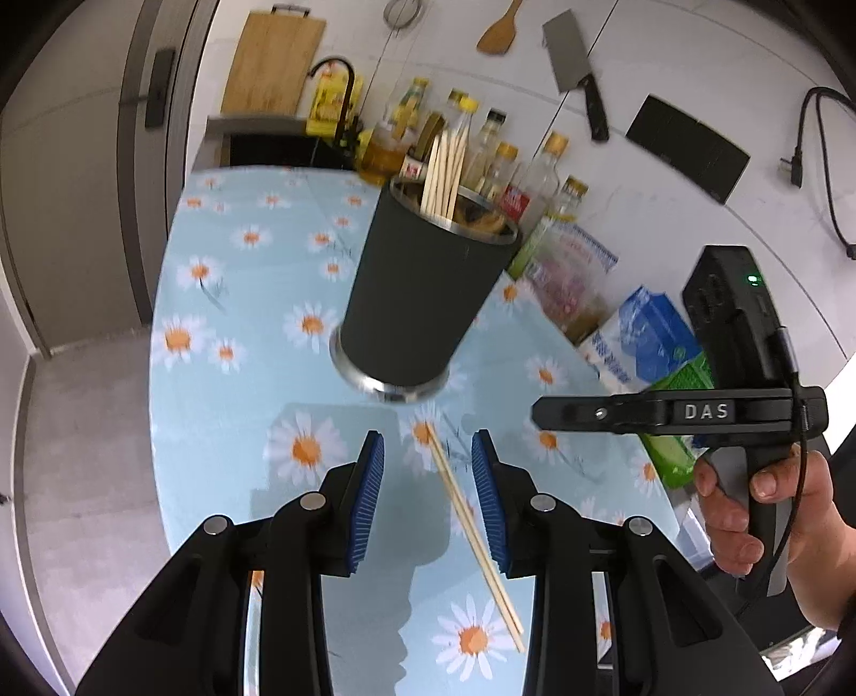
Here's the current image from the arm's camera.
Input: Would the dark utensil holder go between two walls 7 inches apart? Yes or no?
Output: yes
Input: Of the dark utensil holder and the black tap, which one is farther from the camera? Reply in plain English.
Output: Of the black tap and the dark utensil holder, the one sitting further away is the black tap.
